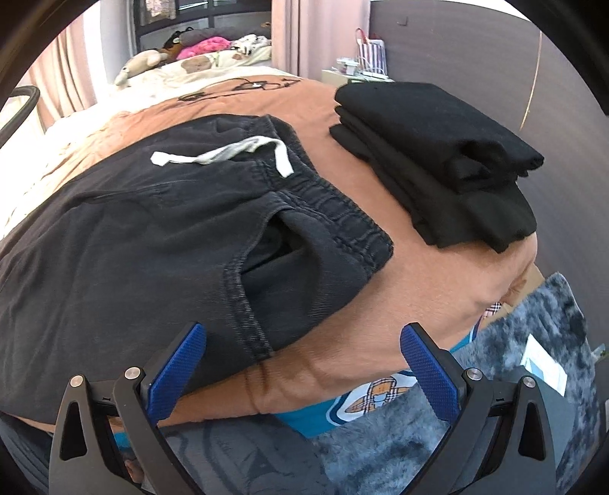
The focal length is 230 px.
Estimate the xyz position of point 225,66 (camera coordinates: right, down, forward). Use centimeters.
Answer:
(-52.7, -134.6, 123.7)

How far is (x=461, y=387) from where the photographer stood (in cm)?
6.3

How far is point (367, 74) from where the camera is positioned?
4.134ft

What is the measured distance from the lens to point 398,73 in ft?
4.285

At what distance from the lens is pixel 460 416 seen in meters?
0.049

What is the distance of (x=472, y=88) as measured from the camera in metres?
0.857

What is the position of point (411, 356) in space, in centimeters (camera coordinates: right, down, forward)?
(5.6, 5.1, 10.4)

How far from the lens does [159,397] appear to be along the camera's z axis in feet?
0.219

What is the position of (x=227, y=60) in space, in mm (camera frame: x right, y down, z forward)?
(-515, -1390, 1217)

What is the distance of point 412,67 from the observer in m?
1.163

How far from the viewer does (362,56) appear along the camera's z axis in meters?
1.278

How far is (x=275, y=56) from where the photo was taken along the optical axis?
129.1cm
